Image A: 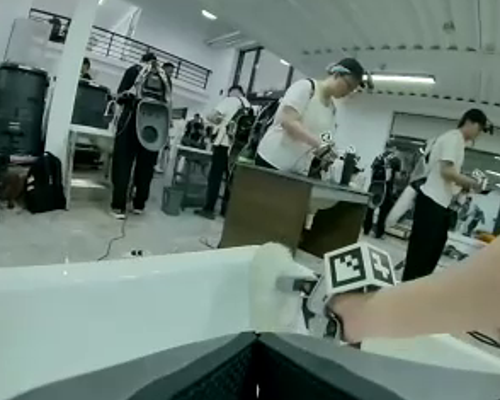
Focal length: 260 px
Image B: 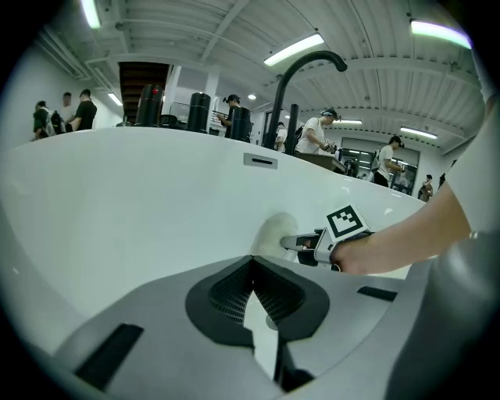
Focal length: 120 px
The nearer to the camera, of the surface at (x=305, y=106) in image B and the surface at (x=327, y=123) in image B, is the surface at (x=327, y=123) in image B.
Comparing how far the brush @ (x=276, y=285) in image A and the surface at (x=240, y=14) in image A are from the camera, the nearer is the brush @ (x=276, y=285) in image A.
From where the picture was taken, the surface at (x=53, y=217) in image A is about 1.8 metres away.
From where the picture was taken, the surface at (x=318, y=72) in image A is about 4.4 metres away.
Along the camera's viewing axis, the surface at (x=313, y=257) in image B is 0.2 metres out.
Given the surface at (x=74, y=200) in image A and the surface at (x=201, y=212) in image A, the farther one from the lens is the surface at (x=201, y=212) in image A.
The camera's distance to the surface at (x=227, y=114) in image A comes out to 2.7 metres.
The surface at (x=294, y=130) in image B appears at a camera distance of 0.4 metres.
